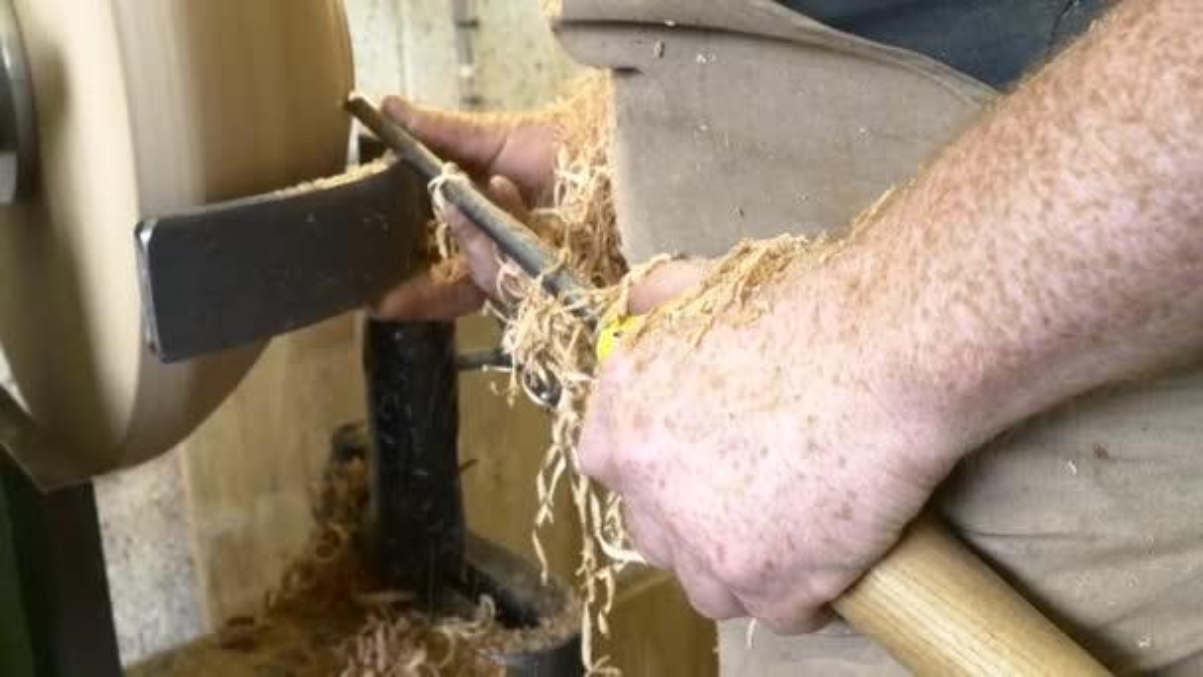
Set the gripper width for the black metal lathe part at pixel 414,456: how wide is it? 0.046 metres
